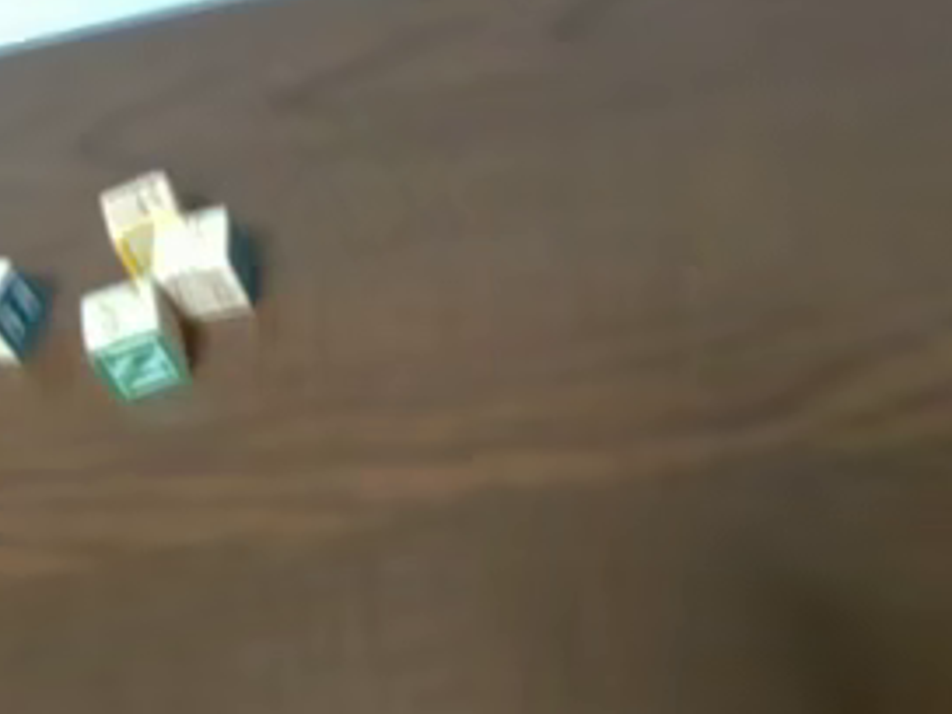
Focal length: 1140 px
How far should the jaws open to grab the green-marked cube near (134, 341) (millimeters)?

around 35 millimeters

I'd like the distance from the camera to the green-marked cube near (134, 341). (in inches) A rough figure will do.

around 17 inches

